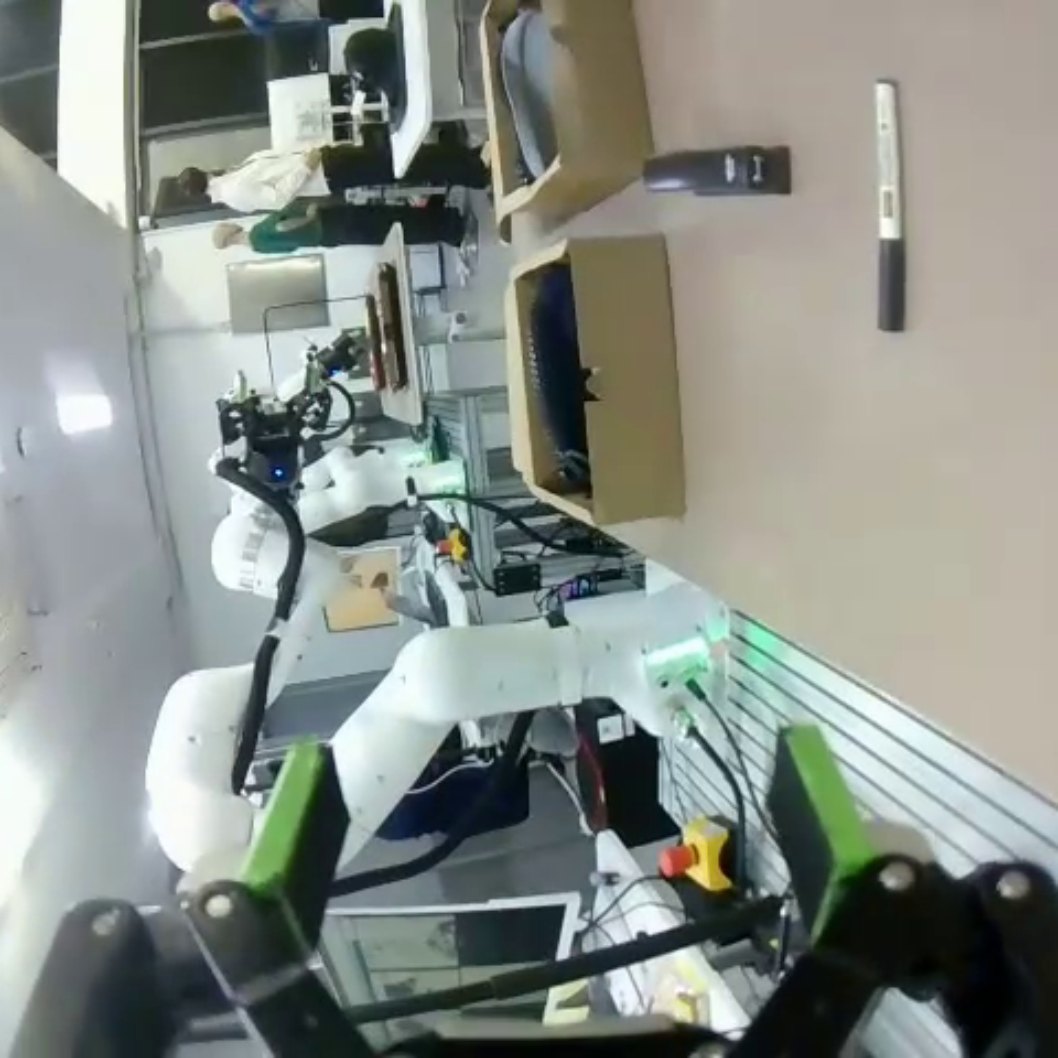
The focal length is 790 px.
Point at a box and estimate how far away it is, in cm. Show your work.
Position in the image: (622, 274)
Edge pixels: (583, 238), (602, 526)
Span in the image = sqrt((602 - 583)^2 + (526 - 238)^2) = 289 px
Real span: about 23.9 cm
Distance from the camera = focal length * real span / span in the image = 790 * 23.9 / 289 = 65.3 cm
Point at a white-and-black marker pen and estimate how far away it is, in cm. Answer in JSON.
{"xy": [887, 93], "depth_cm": 33.5}
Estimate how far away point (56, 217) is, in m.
3.91
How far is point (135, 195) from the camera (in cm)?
525.3
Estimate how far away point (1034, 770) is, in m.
0.32
